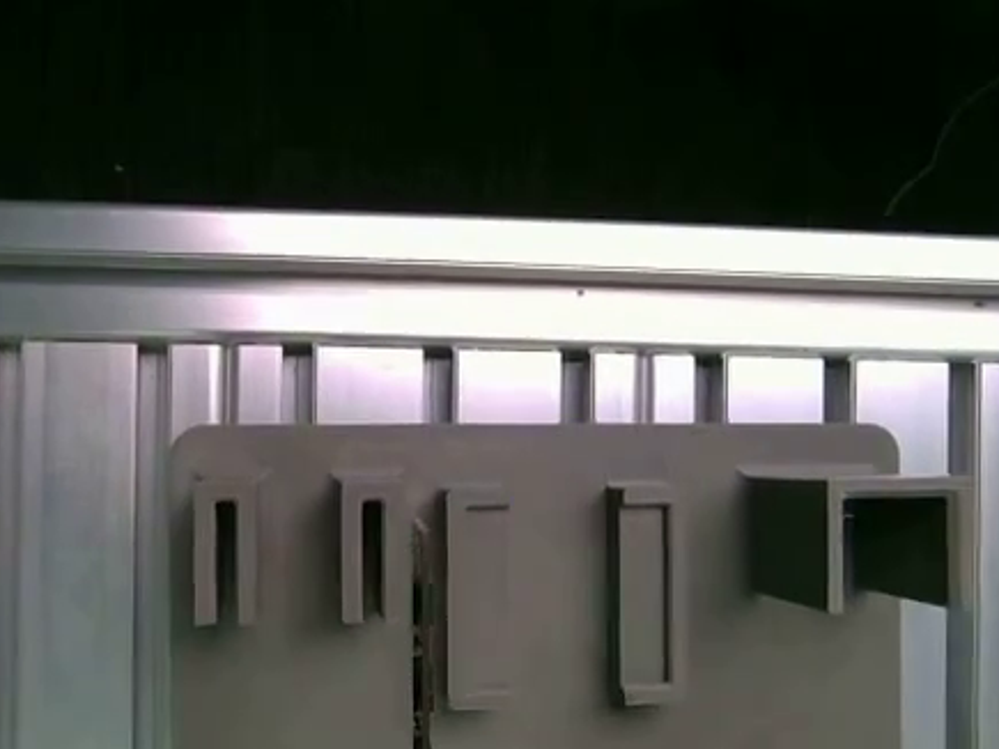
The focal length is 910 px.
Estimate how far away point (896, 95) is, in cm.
112.4
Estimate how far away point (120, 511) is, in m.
0.248
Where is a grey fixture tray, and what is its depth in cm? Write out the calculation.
Location: (671, 649)
Endpoints: (173, 705), (896, 705)
Size in the image = 896 - 173 = 723 px
Physical size: about 20.5 cm
Distance from the camera = focal length * physical size / size in the image = 910 * 20.5 / 723 = 25.8 cm
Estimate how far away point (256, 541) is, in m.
0.239
